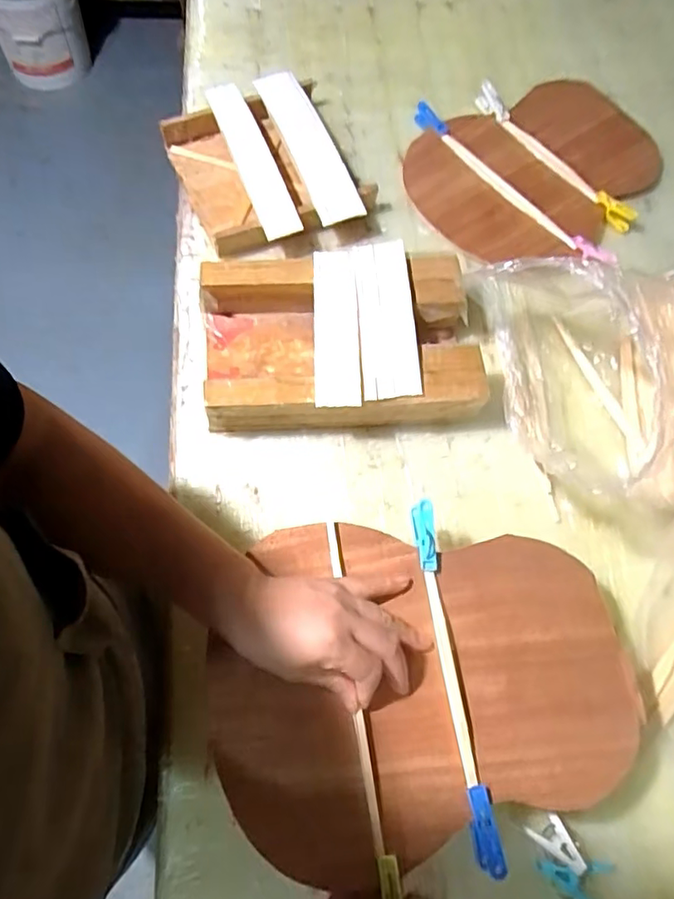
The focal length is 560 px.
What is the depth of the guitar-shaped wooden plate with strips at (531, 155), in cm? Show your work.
Endpoints: (401, 171), (663, 171)
Actual size ≈ 31.3 cm
Apparent size = 663 - 401 = 262 px
Distance from the camera = focal length · actual size / apparent size = 560 · 31.3 / 262 = 66.9 cm
